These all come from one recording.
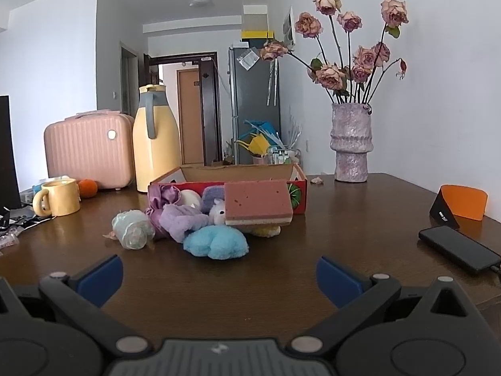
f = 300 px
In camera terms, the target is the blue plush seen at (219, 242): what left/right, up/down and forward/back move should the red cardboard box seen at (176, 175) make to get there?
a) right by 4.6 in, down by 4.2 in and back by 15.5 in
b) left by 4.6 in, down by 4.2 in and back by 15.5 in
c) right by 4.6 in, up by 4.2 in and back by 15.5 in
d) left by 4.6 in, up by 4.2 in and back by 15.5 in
a
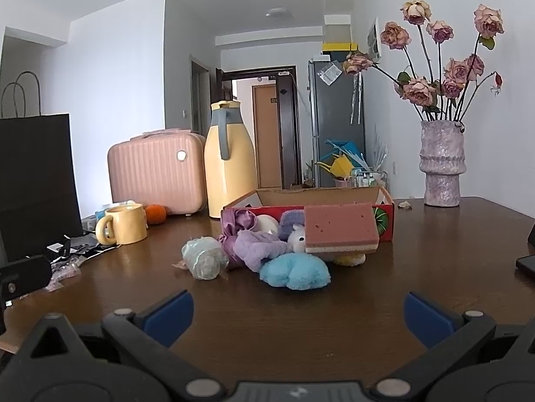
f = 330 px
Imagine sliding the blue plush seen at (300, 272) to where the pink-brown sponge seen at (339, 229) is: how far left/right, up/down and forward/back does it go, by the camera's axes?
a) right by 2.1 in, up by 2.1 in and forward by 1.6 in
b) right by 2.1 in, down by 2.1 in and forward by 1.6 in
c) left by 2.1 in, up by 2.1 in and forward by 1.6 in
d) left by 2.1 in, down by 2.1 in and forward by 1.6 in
a
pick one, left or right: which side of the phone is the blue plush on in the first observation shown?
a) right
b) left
b
